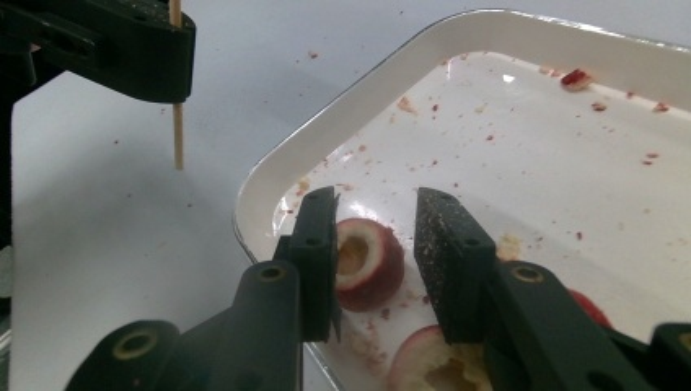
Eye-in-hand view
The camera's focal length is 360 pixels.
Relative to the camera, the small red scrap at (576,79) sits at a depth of 13.6 centimetres.
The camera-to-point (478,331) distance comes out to 7.0 centimetres.
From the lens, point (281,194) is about 15.6 centimetres away.
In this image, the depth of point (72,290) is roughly 17.0 centimetres.
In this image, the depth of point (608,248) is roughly 10.2 centimetres.
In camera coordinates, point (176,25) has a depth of 9.5 centimetres.
